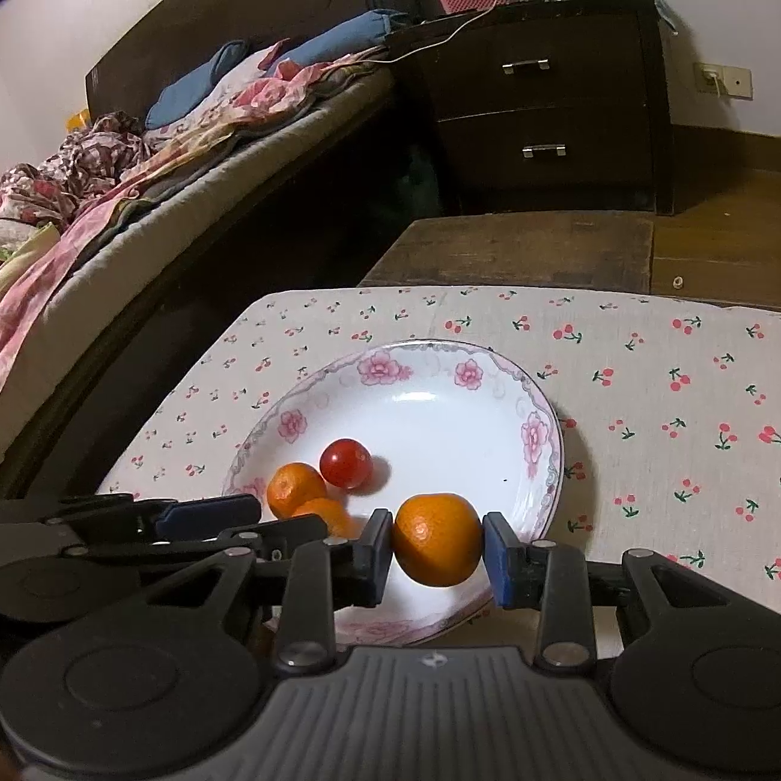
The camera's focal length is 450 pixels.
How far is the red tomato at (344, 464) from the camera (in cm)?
24.6
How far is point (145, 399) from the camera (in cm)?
39.6
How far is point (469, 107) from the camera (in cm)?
78.7
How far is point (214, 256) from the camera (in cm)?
47.1
